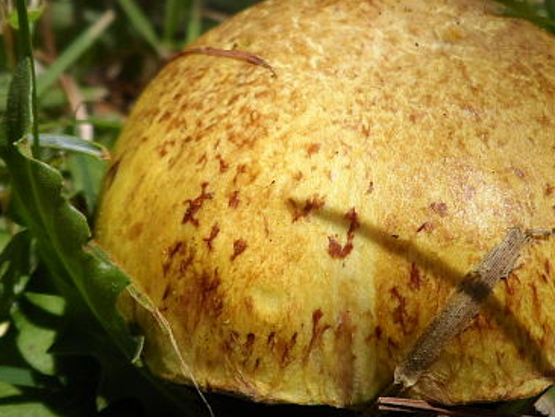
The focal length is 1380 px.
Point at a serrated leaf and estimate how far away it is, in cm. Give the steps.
Location: (55, 217)
Edge pixels: (18, 62), (125, 351)
Apparent size = sqrt((125 - 18)^2 + (351 - 62)^2) = 308 px
Real size: about 4.1 cm
Distance from the camera = focal length * real size / apparent size = 1380 * 4.1 / 308 = 18.4 cm
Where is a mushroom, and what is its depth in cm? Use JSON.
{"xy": [391, 199], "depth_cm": 17.5}
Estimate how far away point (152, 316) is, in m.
0.183
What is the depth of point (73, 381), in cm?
21.1
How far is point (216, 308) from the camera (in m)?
0.177
